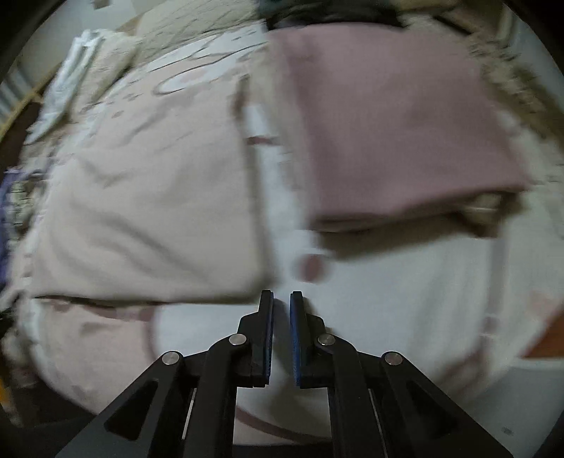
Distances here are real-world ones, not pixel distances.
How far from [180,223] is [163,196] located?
4.2 centimetres

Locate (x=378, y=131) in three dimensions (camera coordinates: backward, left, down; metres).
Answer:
(-0.112, -0.058, -0.068)

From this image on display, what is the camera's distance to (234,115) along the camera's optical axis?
0.209 meters

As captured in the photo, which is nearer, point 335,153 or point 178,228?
point 335,153

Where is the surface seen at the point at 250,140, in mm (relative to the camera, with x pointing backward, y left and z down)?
(-187, 31, -96)

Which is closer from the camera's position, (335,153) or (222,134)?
(335,153)

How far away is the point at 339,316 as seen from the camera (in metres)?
0.113

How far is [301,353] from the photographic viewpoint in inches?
2.67

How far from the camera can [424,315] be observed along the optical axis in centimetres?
10.4

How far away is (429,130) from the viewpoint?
10.7cm

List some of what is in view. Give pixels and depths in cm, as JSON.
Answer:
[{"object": "folded mauve garment", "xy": [394, 119], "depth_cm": 11.4}]

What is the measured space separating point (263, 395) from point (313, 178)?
0.121 meters

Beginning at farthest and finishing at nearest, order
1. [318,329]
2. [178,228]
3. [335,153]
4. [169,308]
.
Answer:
[178,228] → [169,308] → [335,153] → [318,329]

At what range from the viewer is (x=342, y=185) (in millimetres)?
102

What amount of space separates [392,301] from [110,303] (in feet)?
0.700

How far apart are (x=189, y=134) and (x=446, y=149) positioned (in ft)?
0.805

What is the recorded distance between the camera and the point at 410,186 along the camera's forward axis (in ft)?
0.323

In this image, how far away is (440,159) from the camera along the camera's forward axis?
0.100 m
